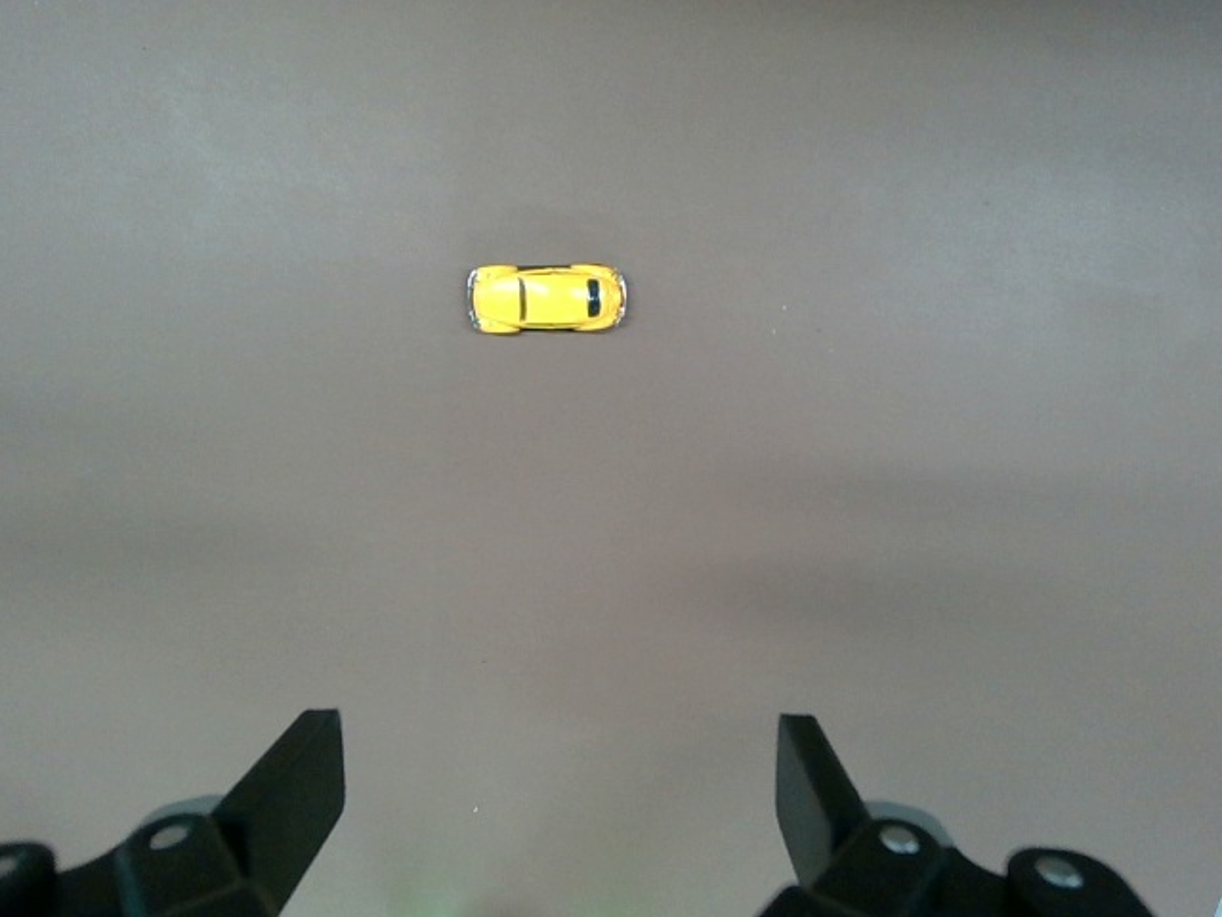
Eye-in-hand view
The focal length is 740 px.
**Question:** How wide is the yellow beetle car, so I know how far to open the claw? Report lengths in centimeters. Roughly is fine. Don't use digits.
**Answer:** Four centimetres

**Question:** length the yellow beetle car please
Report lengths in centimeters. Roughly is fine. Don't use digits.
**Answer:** Eleven centimetres

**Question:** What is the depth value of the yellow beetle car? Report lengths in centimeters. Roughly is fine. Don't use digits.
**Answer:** Fifty-two centimetres

